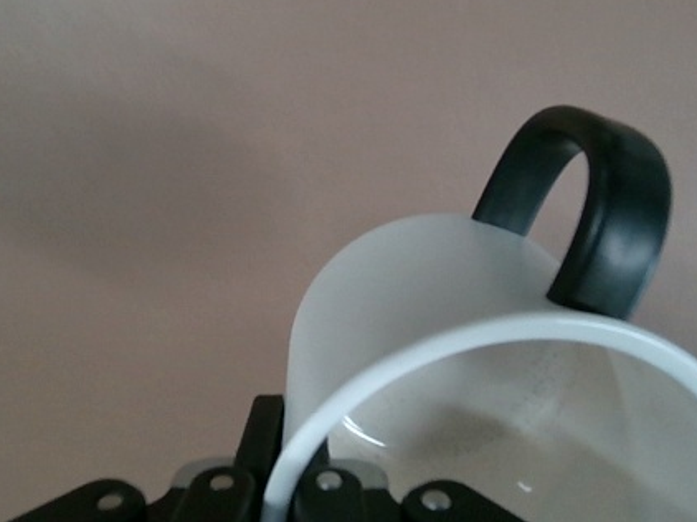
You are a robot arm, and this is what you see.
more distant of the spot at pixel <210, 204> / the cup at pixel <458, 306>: the spot at pixel <210, 204>
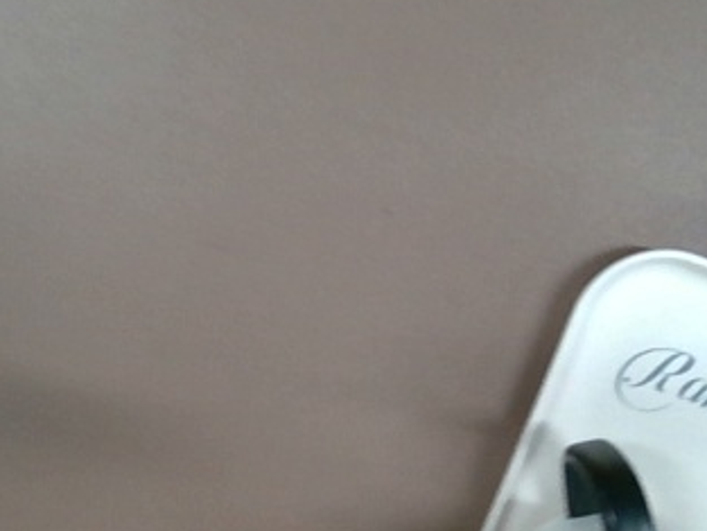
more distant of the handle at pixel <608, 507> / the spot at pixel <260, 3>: the spot at pixel <260, 3>
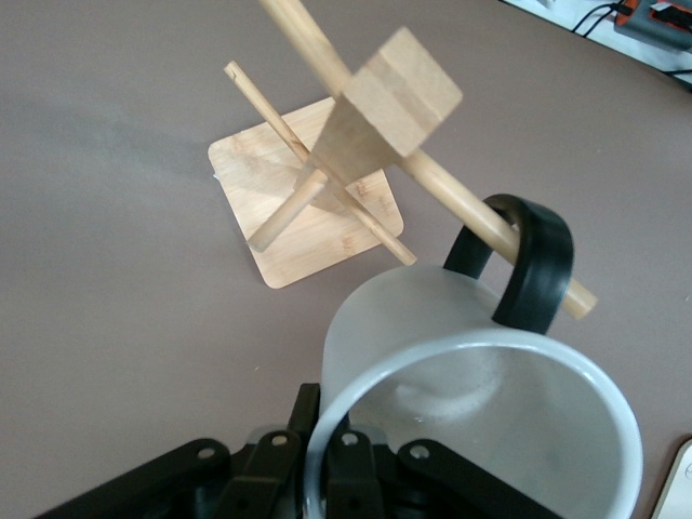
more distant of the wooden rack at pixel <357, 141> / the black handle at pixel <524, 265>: the wooden rack
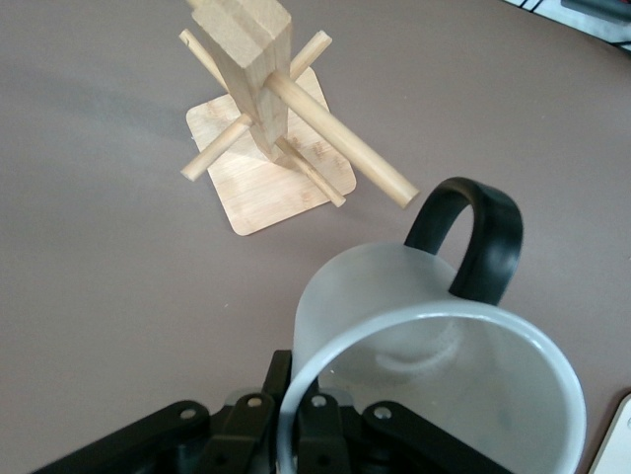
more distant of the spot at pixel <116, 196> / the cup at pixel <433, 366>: the spot at pixel <116, 196>
